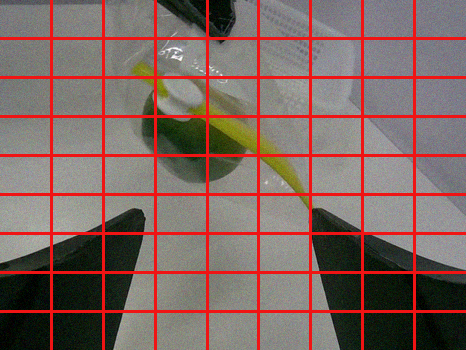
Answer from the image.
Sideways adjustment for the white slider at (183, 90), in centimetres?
1.5 to the left
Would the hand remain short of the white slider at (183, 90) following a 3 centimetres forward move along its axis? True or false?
false
